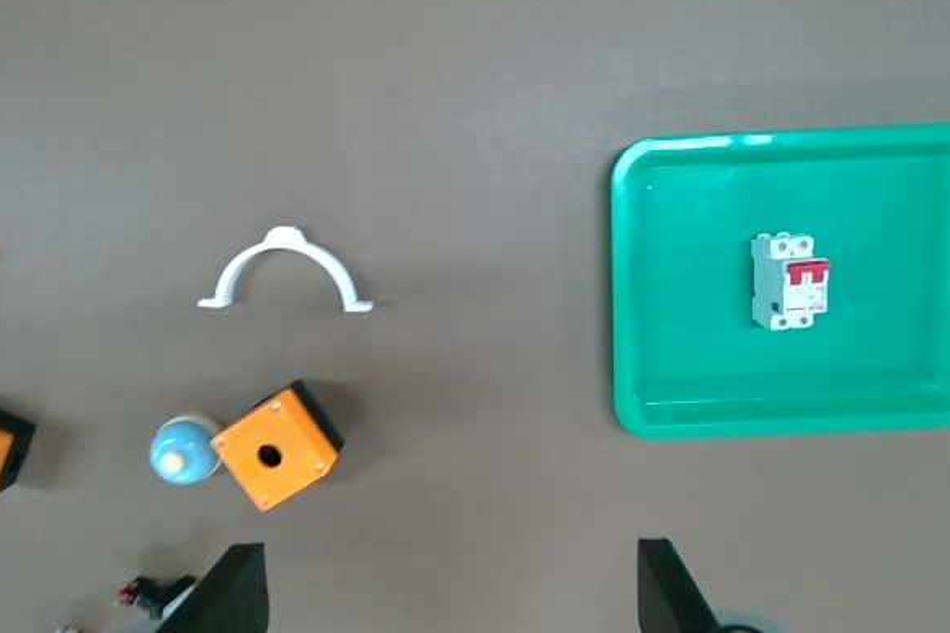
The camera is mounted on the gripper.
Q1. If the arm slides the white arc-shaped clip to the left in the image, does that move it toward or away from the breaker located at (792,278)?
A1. away from

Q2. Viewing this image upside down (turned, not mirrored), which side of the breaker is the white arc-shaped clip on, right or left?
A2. right

